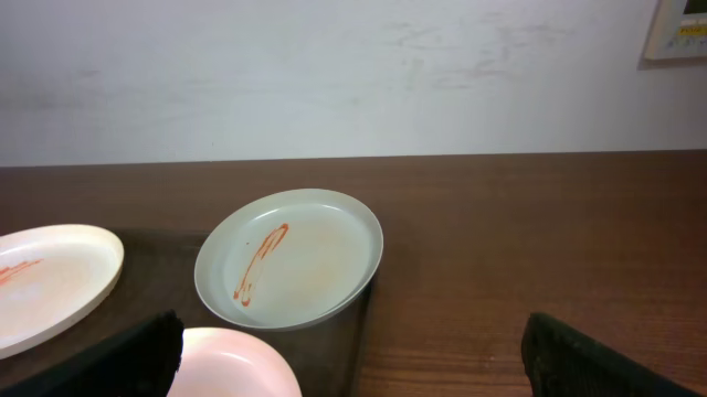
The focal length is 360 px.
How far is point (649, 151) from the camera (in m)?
0.549
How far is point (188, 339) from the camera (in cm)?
28.3
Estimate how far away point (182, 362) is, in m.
0.278
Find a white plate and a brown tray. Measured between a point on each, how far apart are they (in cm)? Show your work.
White plate: pixel (288, 259), depth ≈ 38.4 cm
Brown tray: pixel (320, 347), depth ≈ 28.9 cm
Gap in the image plane ≈ 6.9 cm
Depth gap = 38.4 - 28.9 = 9.5 cm
Straight-line distance = √(gap in the image plane² + depth gap²) = √(6.9² + 9.5²) = 11.7 cm
